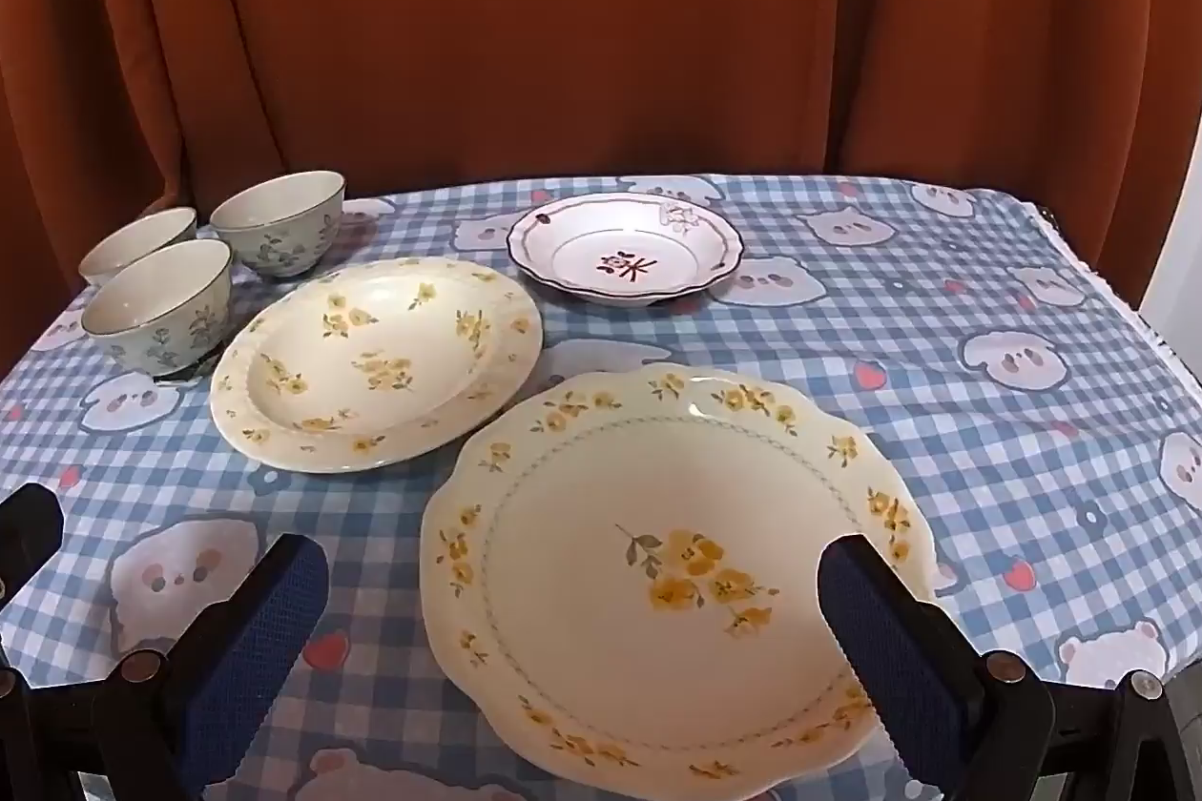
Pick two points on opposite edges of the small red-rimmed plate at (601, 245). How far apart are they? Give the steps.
Real span ≈ 17.2 cm
Edge pixels: (508, 249), (742, 249)
Span in the image = 742 - 508 = 234 px
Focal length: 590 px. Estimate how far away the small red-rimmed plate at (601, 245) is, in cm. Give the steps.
Depth = focal length × real span / span in the image = 590 × 17.2 / 234 = 43.4 cm
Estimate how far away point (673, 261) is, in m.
0.452
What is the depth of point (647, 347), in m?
0.375
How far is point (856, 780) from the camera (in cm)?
16.6
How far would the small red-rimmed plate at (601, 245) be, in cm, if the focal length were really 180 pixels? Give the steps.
Depth = focal length × real span / span in the image = 180 × 17.2 / 234 = 13.2 cm
